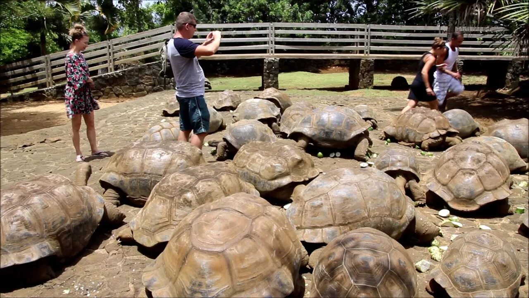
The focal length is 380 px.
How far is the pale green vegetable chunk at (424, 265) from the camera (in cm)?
373.4
